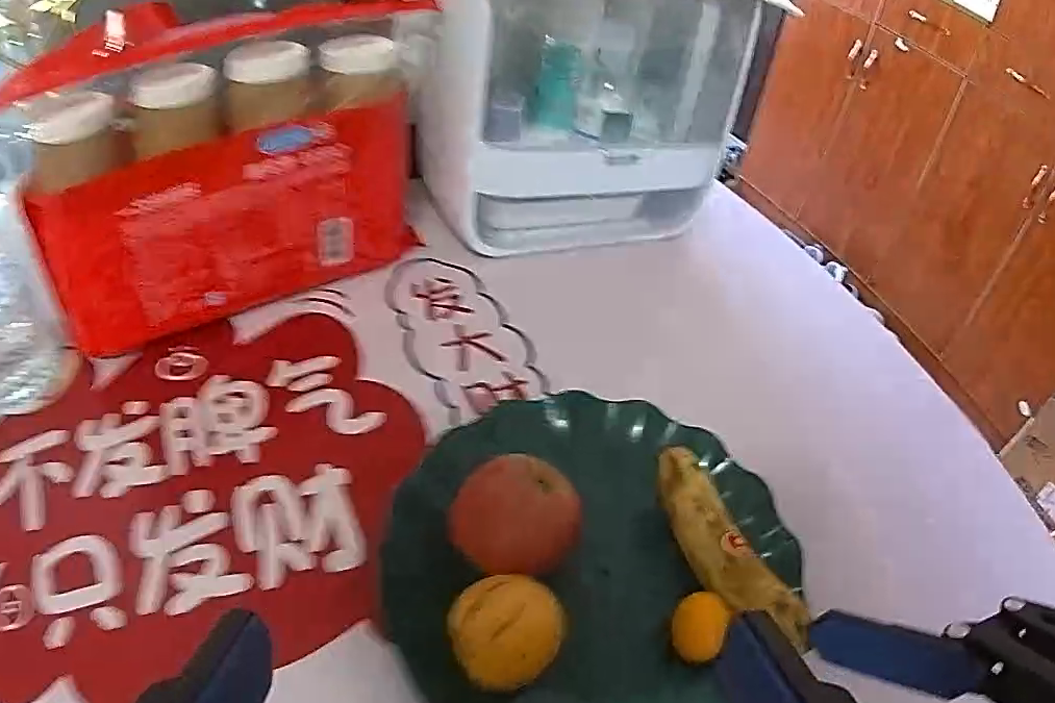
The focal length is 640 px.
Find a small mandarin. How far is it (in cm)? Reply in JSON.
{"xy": [699, 628], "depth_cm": 30.5}
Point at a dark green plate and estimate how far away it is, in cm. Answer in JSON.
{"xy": [619, 534], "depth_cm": 36.2}
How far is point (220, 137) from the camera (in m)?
0.345
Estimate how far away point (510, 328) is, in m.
0.476
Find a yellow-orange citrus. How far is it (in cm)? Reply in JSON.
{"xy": [506, 630], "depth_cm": 27.3}
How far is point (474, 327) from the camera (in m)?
0.471
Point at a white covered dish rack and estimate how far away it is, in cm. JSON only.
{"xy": [587, 97], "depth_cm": 43.2}
